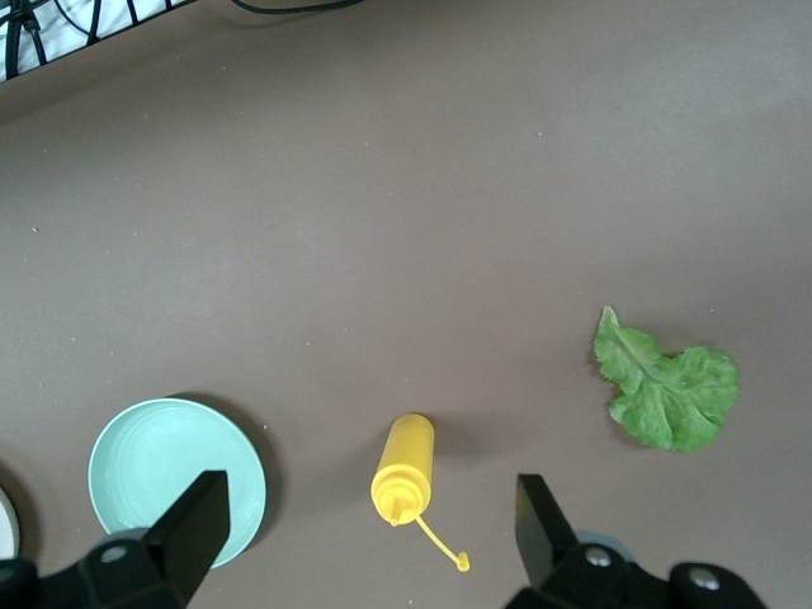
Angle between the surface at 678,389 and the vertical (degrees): 82
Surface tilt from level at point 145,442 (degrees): 8
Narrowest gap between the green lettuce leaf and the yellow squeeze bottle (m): 0.170
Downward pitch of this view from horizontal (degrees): 82
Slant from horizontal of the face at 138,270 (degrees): 0
